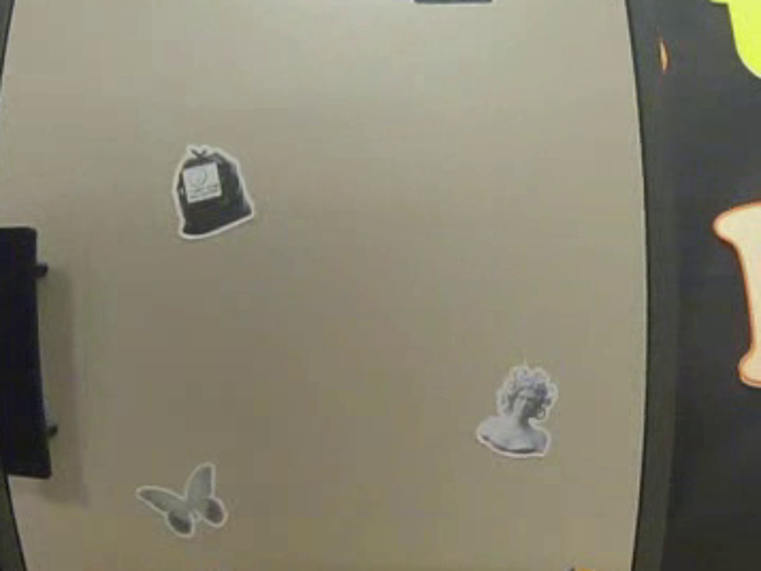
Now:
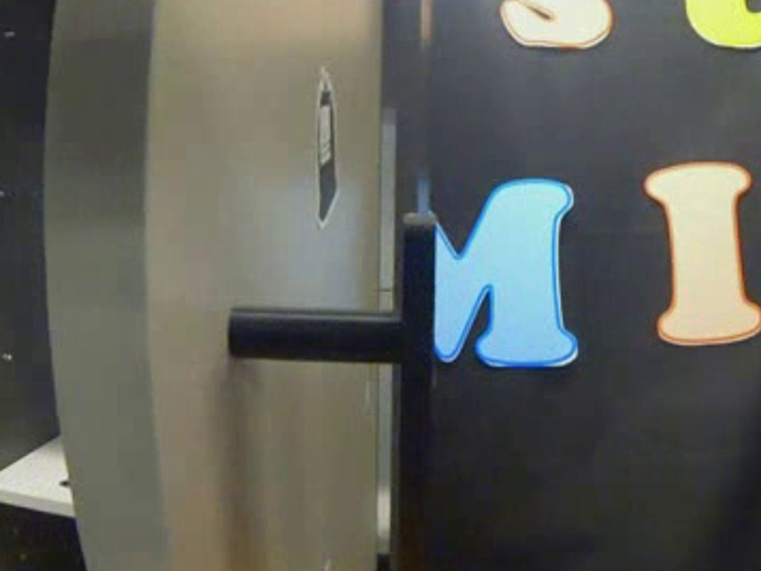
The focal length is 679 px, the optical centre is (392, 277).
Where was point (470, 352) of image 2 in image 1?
hidden
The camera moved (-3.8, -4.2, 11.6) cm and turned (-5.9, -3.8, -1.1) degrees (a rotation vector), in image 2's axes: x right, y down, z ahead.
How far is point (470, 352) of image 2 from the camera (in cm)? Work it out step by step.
In image 1: hidden, so can't triangulate
Depth ≈ 91.0 cm
